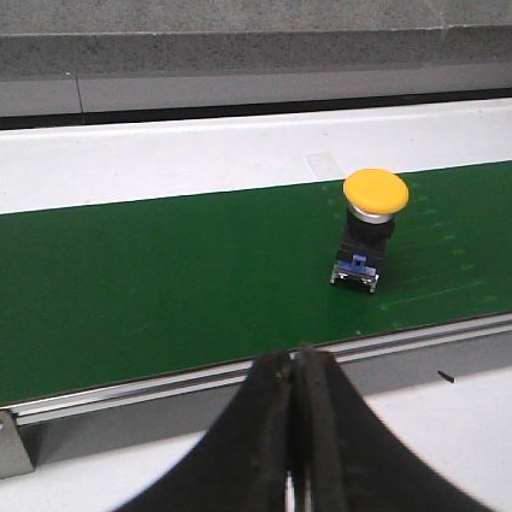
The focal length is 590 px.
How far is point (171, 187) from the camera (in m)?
0.541
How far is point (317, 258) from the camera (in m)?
0.401
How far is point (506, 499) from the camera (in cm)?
36.8
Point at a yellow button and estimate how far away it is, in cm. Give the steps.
Location: (372, 190)
Edge pixels: (343, 191), (407, 191)
Apparent span = 407 − 343 = 64 px
Real span ≈ 3.7 cm
Distance = focal length × real span ÷ apparent span = 590 × 3.7 ÷ 64 = 34.1 cm
